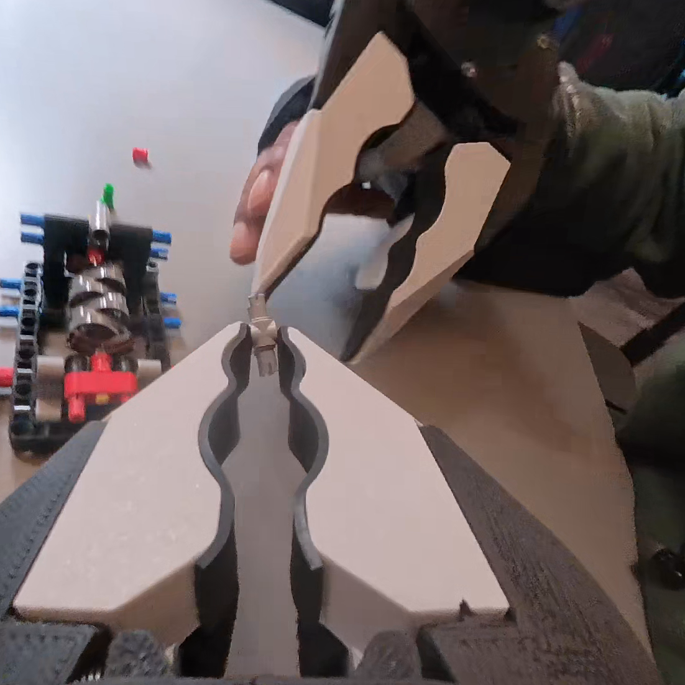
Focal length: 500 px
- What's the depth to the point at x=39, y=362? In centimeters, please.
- Roughly 14.8 cm from the viewpoint.
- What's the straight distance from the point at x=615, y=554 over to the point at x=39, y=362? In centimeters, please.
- Close to 26.4 cm.
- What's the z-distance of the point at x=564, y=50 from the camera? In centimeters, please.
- Its depth is about 113.3 cm.
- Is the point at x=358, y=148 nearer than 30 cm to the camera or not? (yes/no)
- Yes
